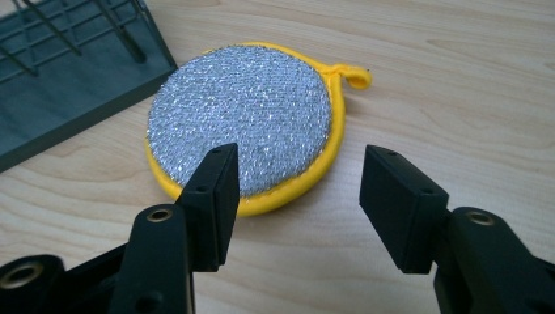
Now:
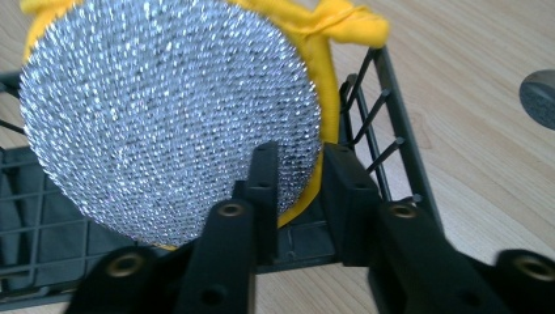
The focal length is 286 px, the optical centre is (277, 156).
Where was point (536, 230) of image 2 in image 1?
[308, 21]
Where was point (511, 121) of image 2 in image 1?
out of view
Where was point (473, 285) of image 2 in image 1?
on the gripper
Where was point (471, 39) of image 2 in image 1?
out of view
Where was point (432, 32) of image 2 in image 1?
out of view
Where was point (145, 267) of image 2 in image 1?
on the gripper
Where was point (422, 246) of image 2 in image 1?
on the gripper
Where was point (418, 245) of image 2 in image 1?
on the gripper
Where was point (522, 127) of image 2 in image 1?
out of view
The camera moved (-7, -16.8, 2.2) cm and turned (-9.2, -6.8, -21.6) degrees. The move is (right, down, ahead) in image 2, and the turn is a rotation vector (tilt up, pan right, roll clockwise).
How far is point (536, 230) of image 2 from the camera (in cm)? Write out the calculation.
In image 1: (308, 21)
Lens distortion: small
With the camera's turn undone = (308, 21) rotated by (9.2, 6.8, 21.6) degrees = (410, -14)
Parallax in y = -14 - 230 = -244 px
Pixels from centre = -14 - 156 = -170 px
Depth = (focal length * move down - pixels from centre * move ahead) / parallax = (286 * (-16.8) - (-170) * 2.2) / (-244) = (-4804.8 - (-374)) / (-244) = -4430.8 / (-244) = 18.2 cm
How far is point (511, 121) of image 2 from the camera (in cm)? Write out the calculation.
In image 1: out of view, so can't triangulate
Estimated depth ≈ 20.2 cm
